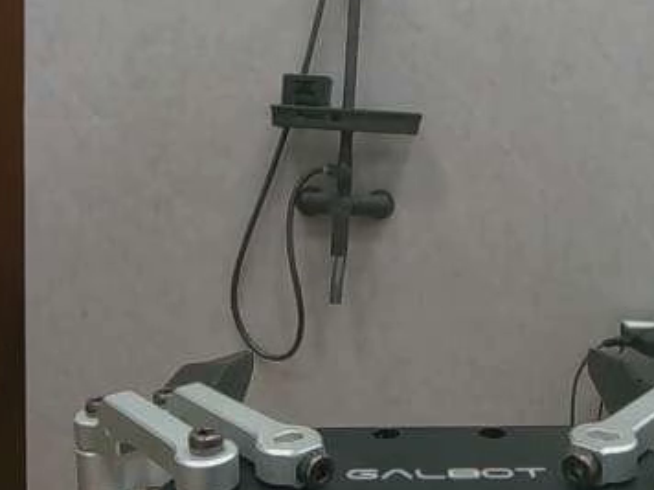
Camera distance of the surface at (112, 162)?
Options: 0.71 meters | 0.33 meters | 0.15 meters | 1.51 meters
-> 1.51 meters
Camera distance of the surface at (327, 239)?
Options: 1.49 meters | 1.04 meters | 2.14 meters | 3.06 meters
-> 1.49 meters
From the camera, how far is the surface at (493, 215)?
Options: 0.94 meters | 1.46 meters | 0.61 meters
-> 1.46 meters
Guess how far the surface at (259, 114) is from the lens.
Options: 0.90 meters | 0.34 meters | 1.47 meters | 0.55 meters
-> 1.47 meters
